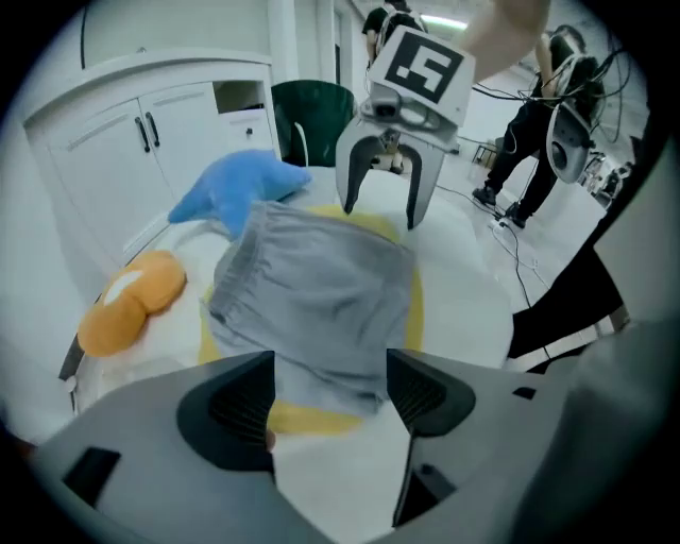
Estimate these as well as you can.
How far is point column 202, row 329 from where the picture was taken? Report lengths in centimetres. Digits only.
19.1

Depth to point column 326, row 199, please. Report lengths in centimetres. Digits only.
41.3

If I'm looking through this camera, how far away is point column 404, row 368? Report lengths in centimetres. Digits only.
6.8

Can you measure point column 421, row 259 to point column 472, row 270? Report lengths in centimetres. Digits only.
9.9

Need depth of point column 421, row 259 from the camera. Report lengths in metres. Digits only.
0.233

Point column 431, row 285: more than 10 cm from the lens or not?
yes

